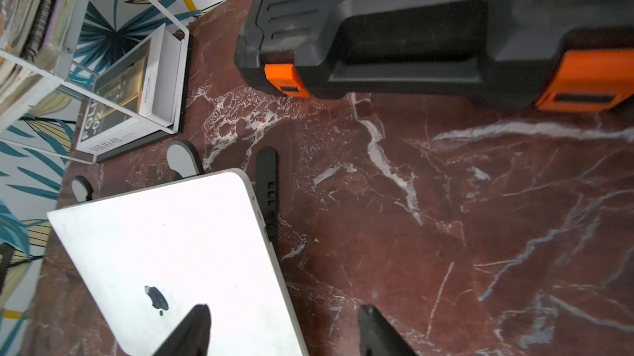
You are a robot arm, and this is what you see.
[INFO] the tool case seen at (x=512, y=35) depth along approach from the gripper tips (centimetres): 10.6
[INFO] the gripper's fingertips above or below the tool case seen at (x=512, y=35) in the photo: below
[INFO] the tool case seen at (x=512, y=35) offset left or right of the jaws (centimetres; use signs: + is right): +13.8
